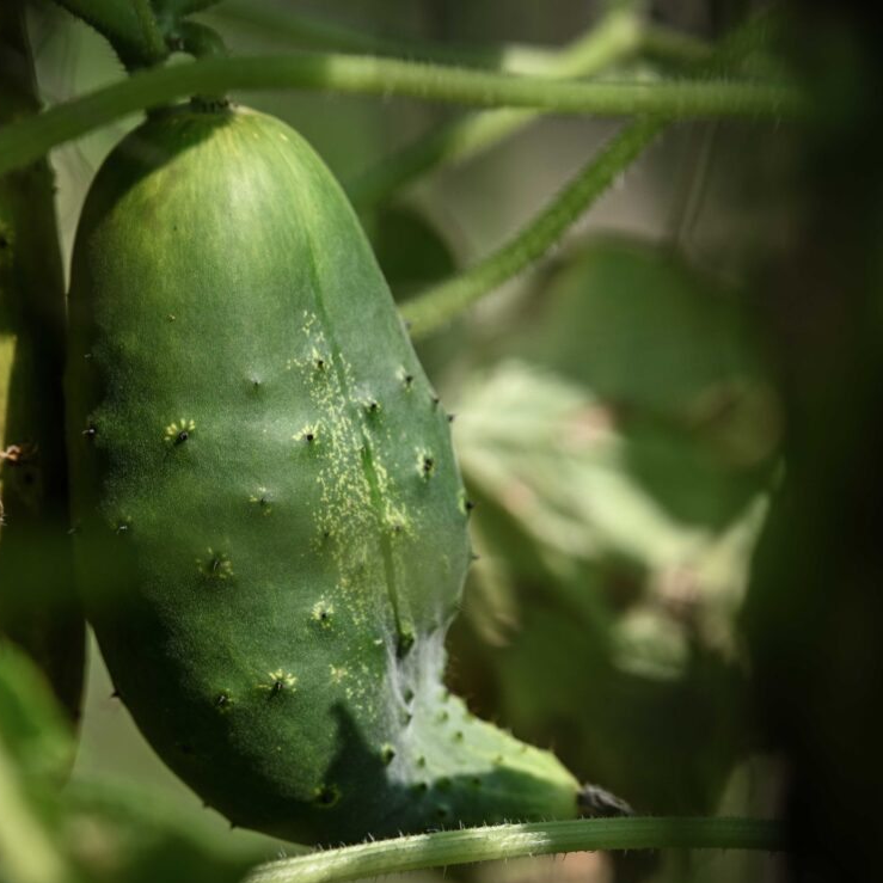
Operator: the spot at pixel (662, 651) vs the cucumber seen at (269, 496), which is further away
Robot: spot at pixel (662, 651)
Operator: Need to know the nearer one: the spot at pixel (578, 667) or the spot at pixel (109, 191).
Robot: spot at pixel (109, 191)
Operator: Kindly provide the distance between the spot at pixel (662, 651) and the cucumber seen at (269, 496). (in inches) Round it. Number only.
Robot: 8
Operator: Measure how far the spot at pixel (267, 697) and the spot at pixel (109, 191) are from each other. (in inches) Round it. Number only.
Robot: 3
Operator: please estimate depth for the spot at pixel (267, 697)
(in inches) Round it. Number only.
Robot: 13
